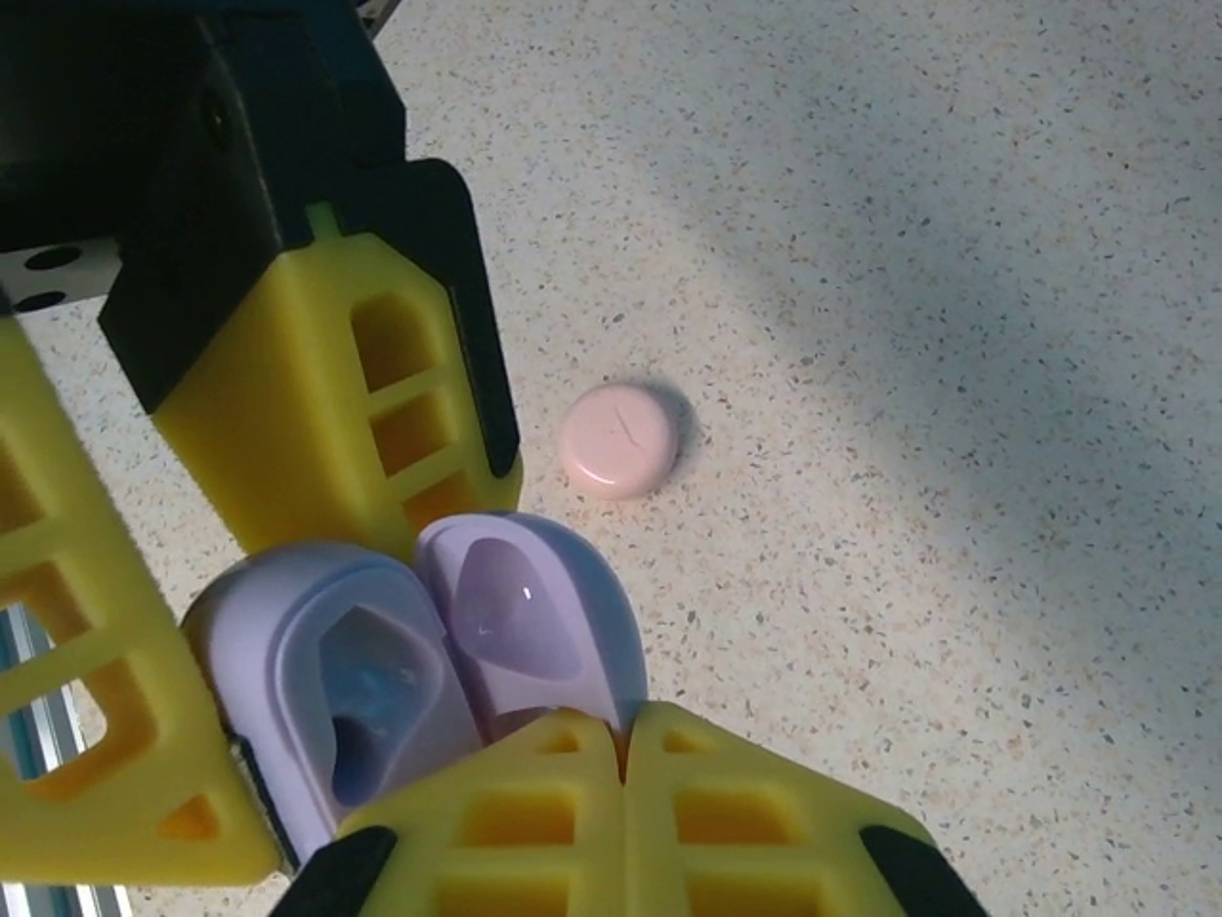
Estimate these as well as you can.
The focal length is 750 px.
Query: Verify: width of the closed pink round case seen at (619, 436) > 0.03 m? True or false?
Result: true
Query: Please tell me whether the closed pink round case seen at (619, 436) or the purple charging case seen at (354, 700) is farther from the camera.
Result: the closed pink round case
